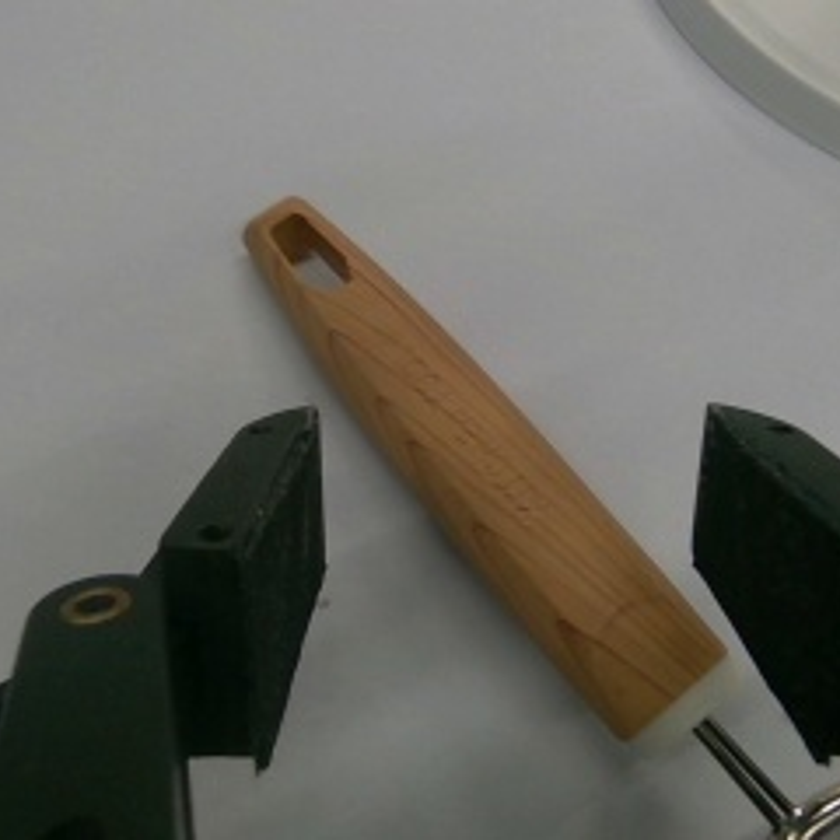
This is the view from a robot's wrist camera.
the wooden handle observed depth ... 4.6 inches
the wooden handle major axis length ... 4.5 inches
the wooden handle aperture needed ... 0.8 inches
